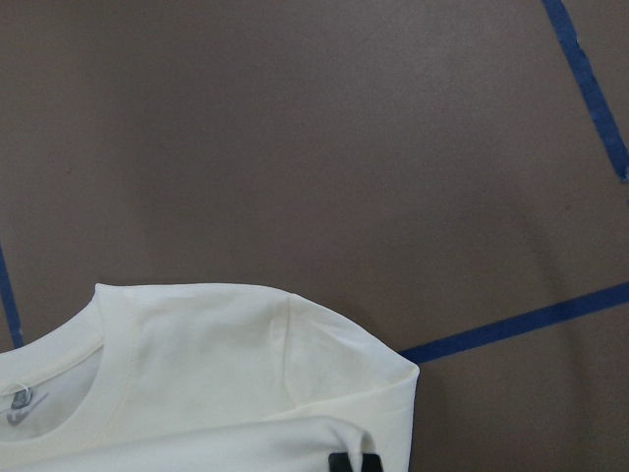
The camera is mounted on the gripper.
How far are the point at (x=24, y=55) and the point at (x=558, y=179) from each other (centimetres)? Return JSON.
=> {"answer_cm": 37.5}
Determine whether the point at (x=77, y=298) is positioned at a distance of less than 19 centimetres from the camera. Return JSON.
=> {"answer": false}
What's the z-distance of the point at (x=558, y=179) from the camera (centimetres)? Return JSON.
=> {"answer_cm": 25.2}
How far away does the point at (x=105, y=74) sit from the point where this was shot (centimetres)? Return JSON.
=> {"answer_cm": 31.9}
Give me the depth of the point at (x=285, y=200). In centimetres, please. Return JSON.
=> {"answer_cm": 28.5}
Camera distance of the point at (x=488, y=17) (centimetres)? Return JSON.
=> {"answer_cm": 26.6}
